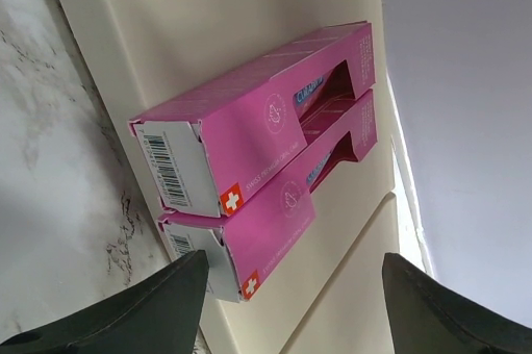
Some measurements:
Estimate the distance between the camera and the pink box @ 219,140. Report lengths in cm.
13.3 cm
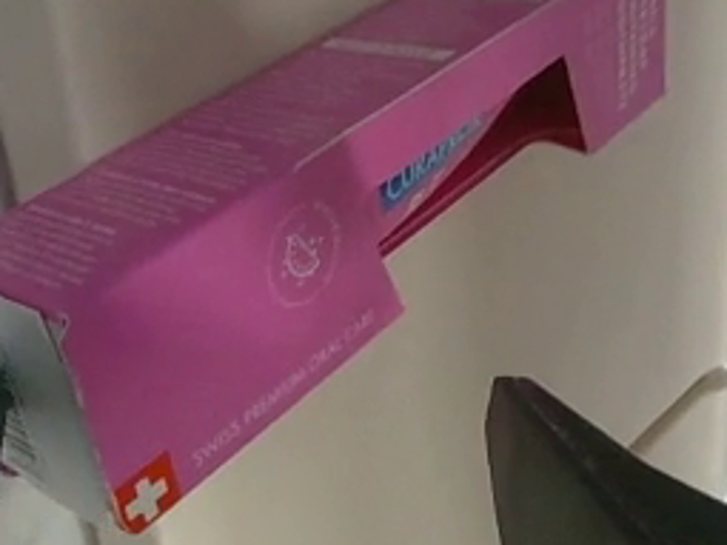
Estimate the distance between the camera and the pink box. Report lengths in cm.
14.4 cm
